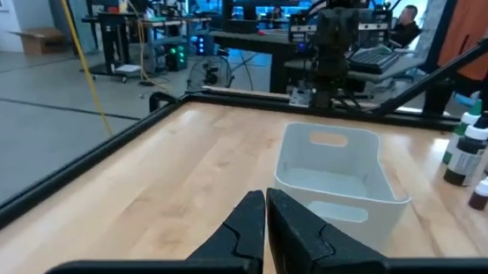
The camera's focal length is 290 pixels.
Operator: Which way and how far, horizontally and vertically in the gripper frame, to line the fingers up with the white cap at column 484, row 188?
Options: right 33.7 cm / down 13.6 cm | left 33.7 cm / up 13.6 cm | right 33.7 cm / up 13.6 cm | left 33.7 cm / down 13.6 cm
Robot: right 33.7 cm / down 13.6 cm
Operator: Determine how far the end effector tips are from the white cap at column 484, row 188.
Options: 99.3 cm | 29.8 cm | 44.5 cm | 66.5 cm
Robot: 44.5 cm
